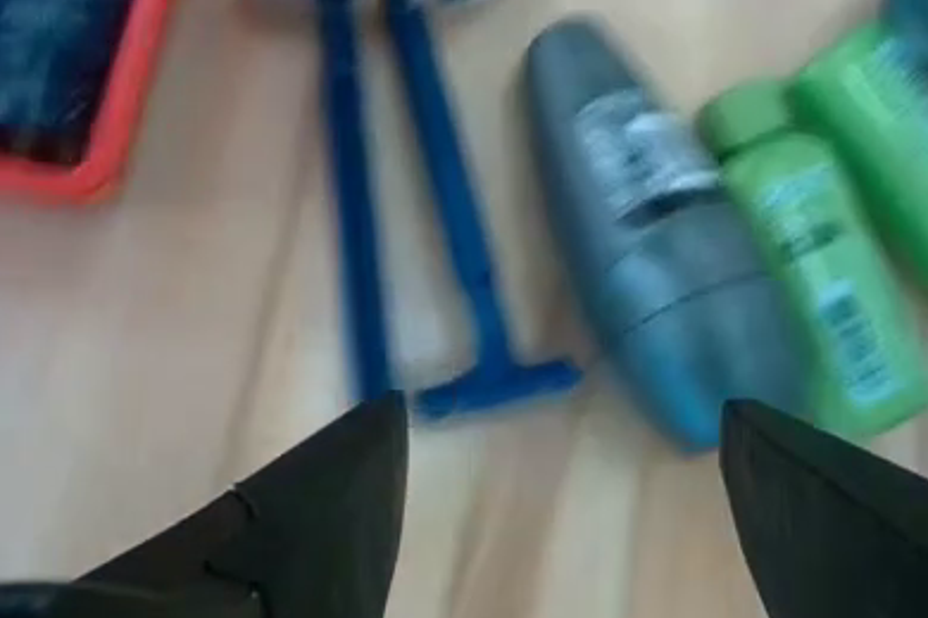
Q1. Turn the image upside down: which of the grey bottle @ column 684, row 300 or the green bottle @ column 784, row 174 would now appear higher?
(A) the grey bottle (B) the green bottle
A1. A

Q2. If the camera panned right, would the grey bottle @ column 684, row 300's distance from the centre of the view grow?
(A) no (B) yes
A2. A

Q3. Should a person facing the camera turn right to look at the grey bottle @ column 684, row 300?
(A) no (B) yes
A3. A

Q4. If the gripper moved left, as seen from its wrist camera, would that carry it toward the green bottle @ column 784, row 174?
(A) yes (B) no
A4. B

